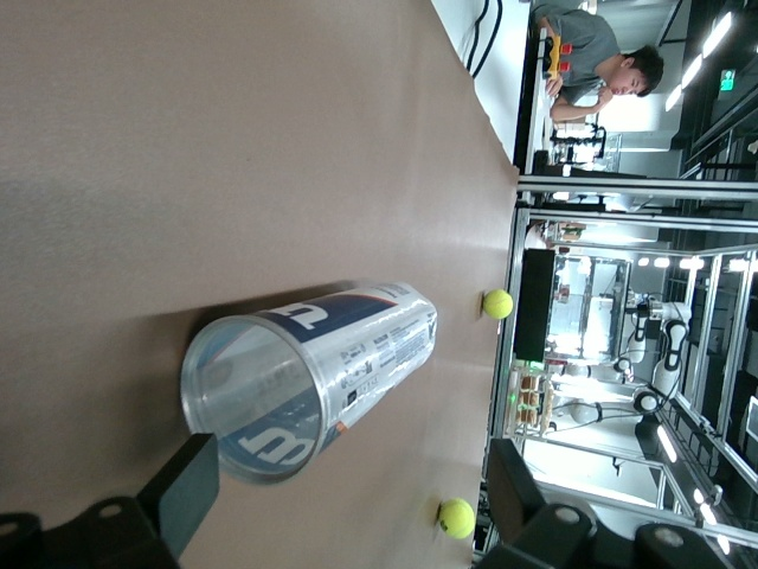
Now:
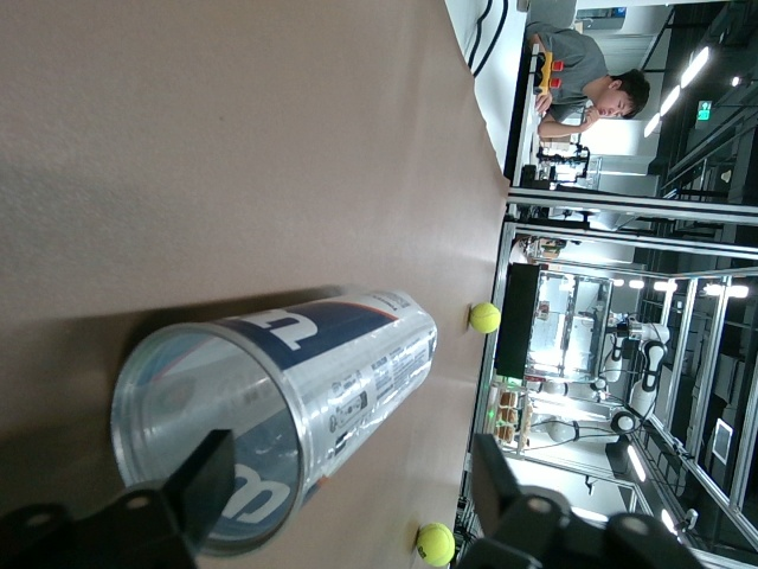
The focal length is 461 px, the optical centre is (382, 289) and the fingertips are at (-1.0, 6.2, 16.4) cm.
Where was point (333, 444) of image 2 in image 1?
[345, 398]
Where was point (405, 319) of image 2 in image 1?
[404, 304]
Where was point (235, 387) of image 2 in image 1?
[267, 368]
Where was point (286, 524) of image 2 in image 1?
[309, 463]
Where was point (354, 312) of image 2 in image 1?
[360, 301]
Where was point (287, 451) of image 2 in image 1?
[310, 416]
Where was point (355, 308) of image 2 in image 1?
[361, 298]
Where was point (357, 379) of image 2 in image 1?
[361, 351]
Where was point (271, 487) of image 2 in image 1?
[304, 442]
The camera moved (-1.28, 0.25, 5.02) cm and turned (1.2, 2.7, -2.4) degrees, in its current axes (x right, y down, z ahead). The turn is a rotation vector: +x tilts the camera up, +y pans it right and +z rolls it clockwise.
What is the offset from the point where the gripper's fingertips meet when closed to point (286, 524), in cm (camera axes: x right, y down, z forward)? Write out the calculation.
Same point in image 1: (309, 463)
Lens distortion: small
With the camera's turn undone = (309, 463) rotated by (-1.2, -2.7, 2.4) degrees = (278, 472)
Disparity in y = 472 - 524 = -52 px
Pixels from centre = 472 - 289 = 183 px
Depth = (focal length * move down - pixels from centre * move ahead) / disparity = (461 * 0.25 - 183 * 5.02) / (-52) = (115.25 - 918.66) / (-52) = -803.41 / (-52) = 15.5 cm
Right of the camera = (x - centre x) * depth / focal length = (286 - 382) * 15.5 / 461 = -3.2 cm
Down from the camera = (y - centre y) * depth / focal length = (524 - 289) * 15.5 / 461 = 7.9 cm
From the fingertips = (right, down, depth) - fingertips = (-3.2, 7.9, 15.5) - (-1.0, 6.2, 16.4) = (-2.2, 1.7, -0.9) cm
Between the fingers? maybe
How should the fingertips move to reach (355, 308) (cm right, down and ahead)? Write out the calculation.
Same point in image 1: (361, 298)
Lens distortion: small
With the camera's turn undone = (361, 298) rotated by (-1.2, -2.7, 2.4) degrees = (339, 306)
Disparity in x = 339 - 355 = -16 px
Pixels from centre = 339 - 382 = -43 px
Depth = (focal length * move right - pixels from centre * move ahead) / disparity = (461 * (-1.28) - (-43) * 5.02) / (-16) = (-590.08 - (-215.86)) / (-16) = -374.22 / (-16) = 23.4 cm
Right of the camera = (x - centre x) * depth / focal length = (355 - 382) * 23.4 / 461 = -1.4 cm
Down from the camera = (y - centre y) * depth / focal length = (308 - 289) * 23.4 / 461 = 1.0 cm
From the fingertips = (right, down, depth) - fingertips = (-1.4, 1.0, 23.4) - (-1.0, 6.2, 16.4) = (-0.4, -5.2, 7.0) cm
Between the fingers? no
